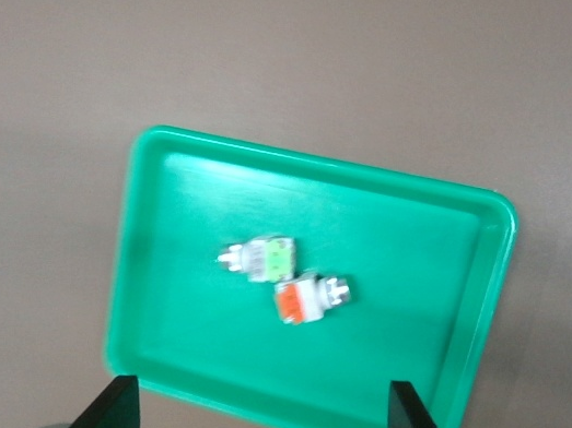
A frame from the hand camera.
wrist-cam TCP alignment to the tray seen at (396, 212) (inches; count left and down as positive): [-4.0, -2.8]
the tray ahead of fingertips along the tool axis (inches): 8.4
